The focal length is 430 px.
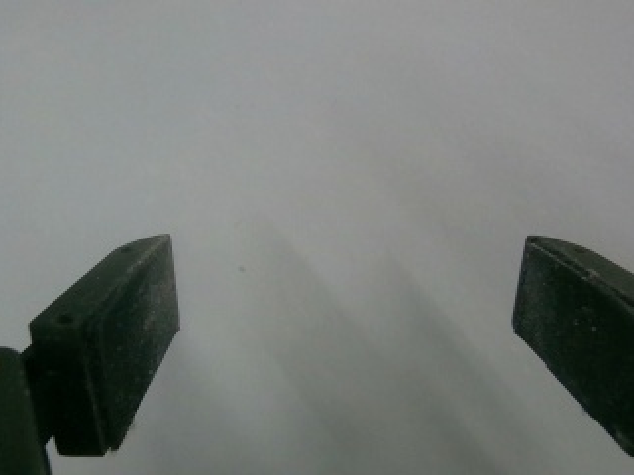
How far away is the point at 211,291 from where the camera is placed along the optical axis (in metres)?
0.132

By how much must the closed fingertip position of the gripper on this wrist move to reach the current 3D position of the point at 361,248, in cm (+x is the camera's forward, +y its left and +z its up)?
(2.4, -0.6, 0.3)

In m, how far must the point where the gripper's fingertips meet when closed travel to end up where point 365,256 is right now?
0.024

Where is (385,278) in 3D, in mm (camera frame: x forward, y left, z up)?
(132, -21, -12)

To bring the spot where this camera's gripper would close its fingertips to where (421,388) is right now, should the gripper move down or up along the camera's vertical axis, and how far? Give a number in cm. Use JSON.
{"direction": "down", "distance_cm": 3.6}

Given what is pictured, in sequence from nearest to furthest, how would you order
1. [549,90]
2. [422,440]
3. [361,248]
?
[422,440] → [361,248] → [549,90]

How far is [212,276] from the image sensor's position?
0.134 metres

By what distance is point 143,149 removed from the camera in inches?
6.00

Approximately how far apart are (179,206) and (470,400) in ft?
0.351

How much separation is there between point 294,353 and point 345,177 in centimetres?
6.0

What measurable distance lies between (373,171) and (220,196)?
0.052 metres

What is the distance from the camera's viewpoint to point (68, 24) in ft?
0.580

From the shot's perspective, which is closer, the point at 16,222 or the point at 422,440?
the point at 422,440

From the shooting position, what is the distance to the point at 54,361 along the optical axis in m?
0.064

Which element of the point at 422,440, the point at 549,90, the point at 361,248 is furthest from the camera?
the point at 549,90

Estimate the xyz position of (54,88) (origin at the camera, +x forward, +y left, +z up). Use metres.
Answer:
(0.164, 0.101, 0.058)

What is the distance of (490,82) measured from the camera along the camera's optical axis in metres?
0.159

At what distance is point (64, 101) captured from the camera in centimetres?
16.1

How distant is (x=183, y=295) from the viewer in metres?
0.132

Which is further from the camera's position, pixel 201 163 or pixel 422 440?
pixel 201 163

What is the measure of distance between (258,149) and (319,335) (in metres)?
0.068

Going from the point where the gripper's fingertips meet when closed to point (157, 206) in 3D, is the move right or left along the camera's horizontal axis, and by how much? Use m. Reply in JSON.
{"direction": "left", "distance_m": 0.061}

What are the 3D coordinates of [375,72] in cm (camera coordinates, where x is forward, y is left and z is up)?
(16.2, -2.2, 6.2)

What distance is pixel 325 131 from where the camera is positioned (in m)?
0.153

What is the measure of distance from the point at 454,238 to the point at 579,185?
0.047 m

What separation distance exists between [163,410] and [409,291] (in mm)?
78
